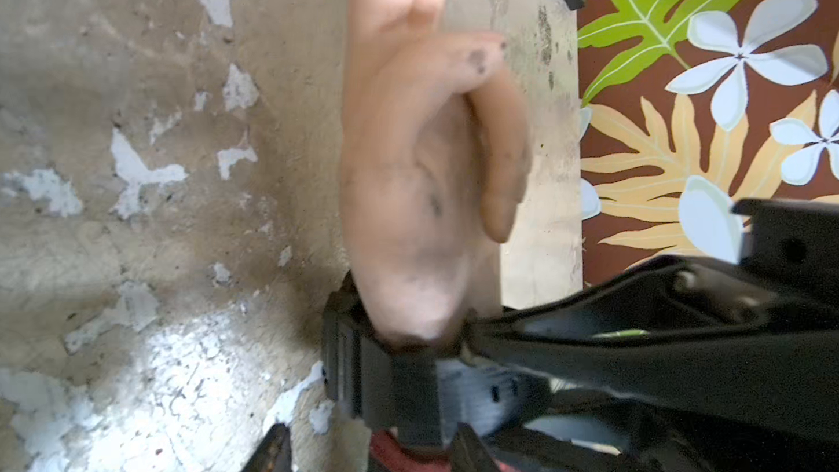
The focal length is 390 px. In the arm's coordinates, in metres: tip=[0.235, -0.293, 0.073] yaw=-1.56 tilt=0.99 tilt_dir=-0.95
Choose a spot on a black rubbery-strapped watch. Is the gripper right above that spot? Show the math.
Black rubbery-strapped watch: at (420, 392)
Spot straight below the gripper: (230, 386)
Error right in the picture: about 0.016 m
Error up in the picture: about 0.009 m
Picture right, in the arm's axes = (cos(yaw), sin(yaw)) = (cos(-1.56), sin(-1.56)) = (0.011, -1.000)
Picture up, in the arm's axes = (-sin(yaw), cos(yaw)) = (1.000, 0.011)
Move = error right * picture right + error up * picture up = 0.016 * (0.011, -1.000) + 0.009 * (1.000, 0.011) = (0.009, -0.016) m
Goal = tip + move = (0.235, -0.293) + (0.009, -0.016) = (0.244, -0.309) m
Distance to move = sqrt(0.009^2 + (-0.016)^2) = 0.018 m
Lined up (within 0.02 m)? 0.018 < 0.02, so yes
